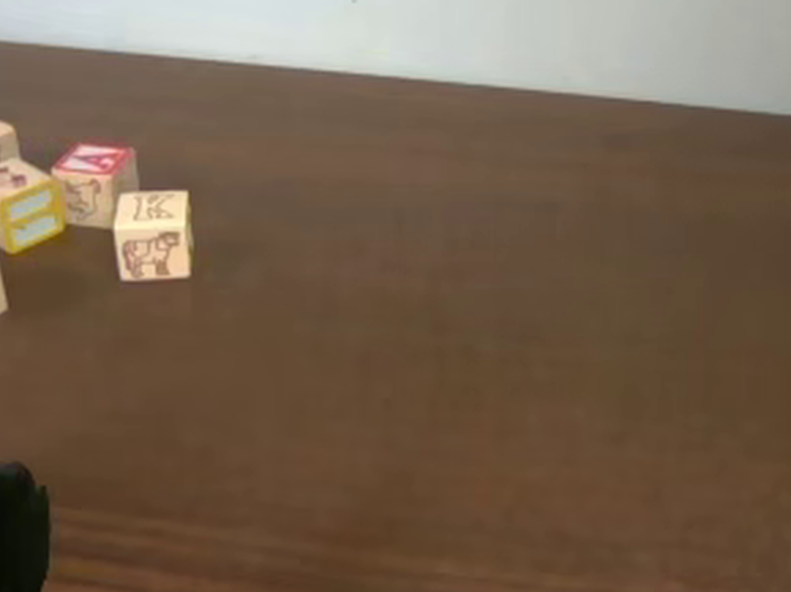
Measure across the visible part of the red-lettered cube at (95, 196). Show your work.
Real size ≈ 3.9 cm
Opposite edges: (95, 145), (95, 225)
Size in the image = 225 - 145 = 80 px
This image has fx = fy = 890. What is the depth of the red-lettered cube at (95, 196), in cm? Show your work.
Depth = focal length * real size / size in the image = 890 * 3.9 / 80 = 43.4 cm
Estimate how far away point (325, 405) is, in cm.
34.6
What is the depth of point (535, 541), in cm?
29.7
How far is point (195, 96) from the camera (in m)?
0.577
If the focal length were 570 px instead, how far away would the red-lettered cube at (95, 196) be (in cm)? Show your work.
Depth = focal length * real size / size in the image = 570 * 3.9 / 80 = 27.8 cm
